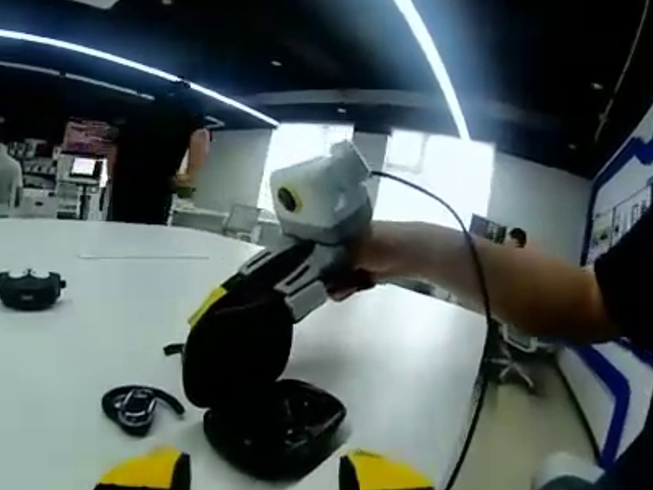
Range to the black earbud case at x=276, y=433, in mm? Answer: Roughly 153 mm.
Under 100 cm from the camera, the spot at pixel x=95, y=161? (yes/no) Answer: No.
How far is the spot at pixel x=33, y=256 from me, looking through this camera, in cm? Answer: Roughly 39.9 cm.
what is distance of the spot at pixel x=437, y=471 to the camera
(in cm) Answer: Roughly 17.0 cm.
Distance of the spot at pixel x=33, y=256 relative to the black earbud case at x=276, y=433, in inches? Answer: Roughly 20.0 in.
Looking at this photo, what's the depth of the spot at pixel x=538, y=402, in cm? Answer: Roughly 217.7 cm.
